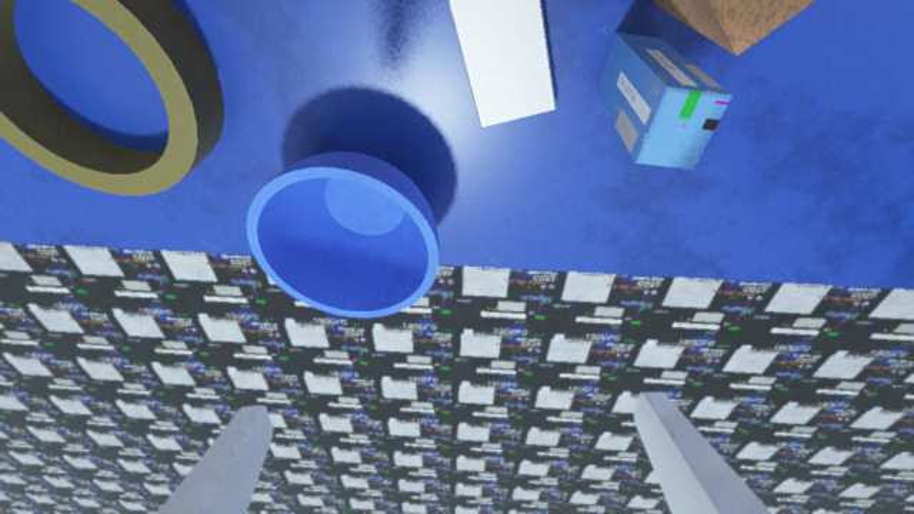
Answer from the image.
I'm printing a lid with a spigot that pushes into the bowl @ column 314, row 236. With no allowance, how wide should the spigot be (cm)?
7.8
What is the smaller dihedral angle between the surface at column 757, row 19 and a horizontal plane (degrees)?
0
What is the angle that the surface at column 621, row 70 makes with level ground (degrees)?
90
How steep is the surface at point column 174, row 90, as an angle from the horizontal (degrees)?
0
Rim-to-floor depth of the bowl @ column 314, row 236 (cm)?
4.2
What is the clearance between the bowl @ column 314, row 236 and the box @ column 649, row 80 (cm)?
8.1
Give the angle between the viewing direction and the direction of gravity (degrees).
40
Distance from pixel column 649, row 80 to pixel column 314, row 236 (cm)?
17.2
